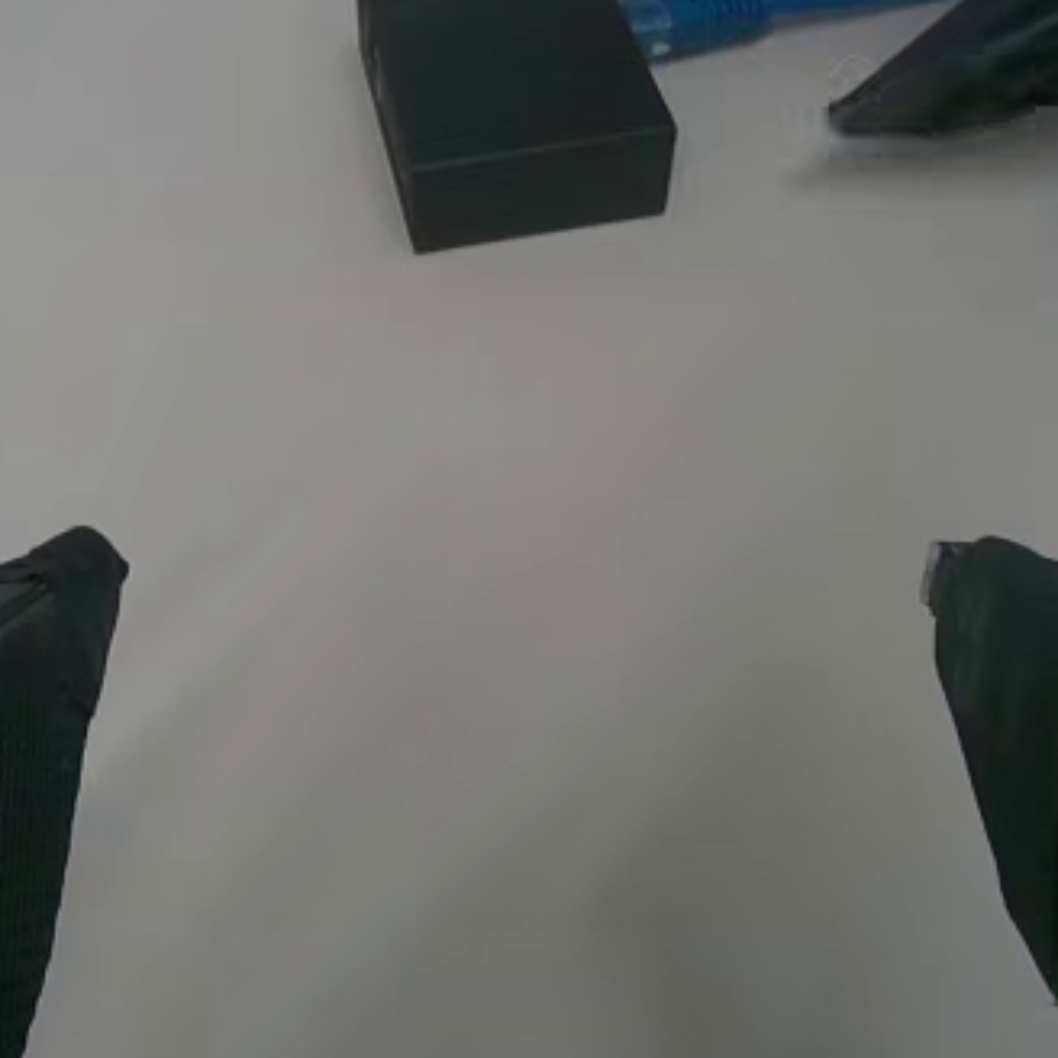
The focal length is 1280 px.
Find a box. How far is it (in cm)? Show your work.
Position in the image: (511, 95)
Edge pixels: (377, 114), (651, 69)
Apparent size = sqrt((651 - 377)^2 + (114 - 69)^2) = 278 px
True size: about 4.5 cm
Depth = focal length * true size / apparent size = 1280 * 4.5 / 278 = 20.7 cm
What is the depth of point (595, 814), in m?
0.153
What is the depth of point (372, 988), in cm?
14.1
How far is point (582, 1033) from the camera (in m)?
0.138
